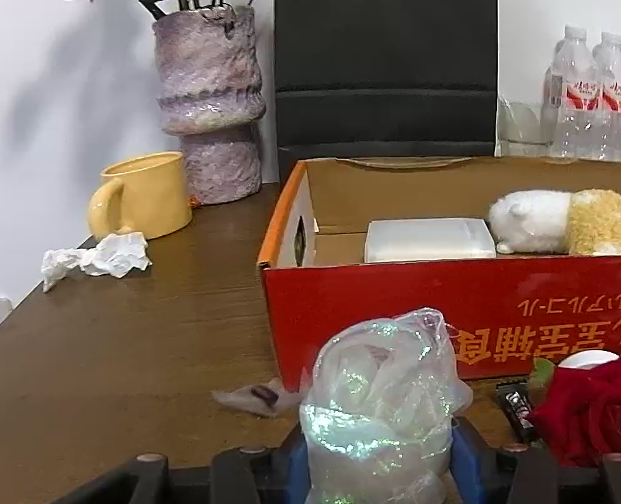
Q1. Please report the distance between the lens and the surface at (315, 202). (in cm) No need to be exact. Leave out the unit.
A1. 42

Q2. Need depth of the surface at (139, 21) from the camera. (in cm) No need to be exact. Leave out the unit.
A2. 59

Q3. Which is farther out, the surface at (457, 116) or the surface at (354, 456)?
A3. surface at (457, 116)

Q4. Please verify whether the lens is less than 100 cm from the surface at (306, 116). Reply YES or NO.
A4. YES

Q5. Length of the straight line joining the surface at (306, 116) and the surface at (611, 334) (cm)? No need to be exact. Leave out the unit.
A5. 40

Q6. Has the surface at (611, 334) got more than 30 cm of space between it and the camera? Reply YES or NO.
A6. NO

